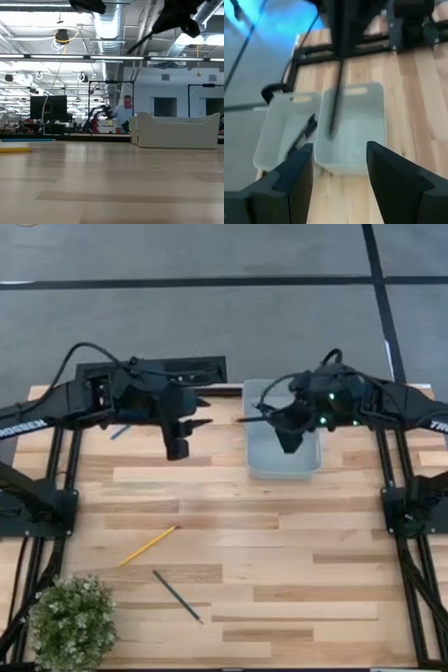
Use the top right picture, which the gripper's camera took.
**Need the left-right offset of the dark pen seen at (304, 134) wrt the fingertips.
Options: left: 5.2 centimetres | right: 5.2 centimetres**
left: 5.2 centimetres

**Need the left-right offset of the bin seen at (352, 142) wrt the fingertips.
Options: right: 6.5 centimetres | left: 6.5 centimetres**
right: 6.5 centimetres

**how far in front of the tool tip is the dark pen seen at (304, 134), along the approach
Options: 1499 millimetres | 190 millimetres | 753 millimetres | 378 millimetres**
378 millimetres

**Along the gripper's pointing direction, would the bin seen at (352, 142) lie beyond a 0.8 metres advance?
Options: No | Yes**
No

